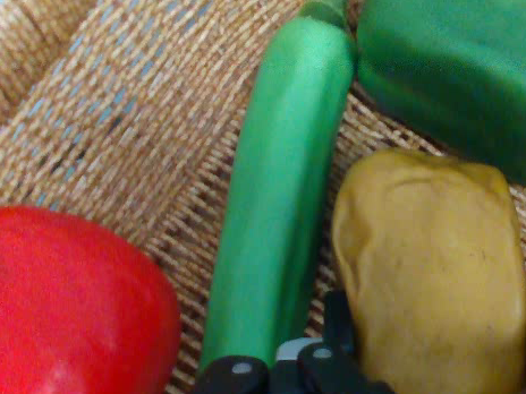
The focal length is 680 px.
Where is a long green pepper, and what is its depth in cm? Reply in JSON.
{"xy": [282, 190], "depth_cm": 20.8}
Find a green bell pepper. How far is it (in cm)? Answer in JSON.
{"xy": [502, 53], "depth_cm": 18.8}
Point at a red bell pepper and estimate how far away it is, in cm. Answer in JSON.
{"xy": [56, 348], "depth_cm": 16.3}
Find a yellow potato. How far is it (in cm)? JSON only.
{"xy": [429, 259], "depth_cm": 17.3}
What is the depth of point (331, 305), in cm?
18.0
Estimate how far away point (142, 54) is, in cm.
22.7
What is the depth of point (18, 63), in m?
0.194
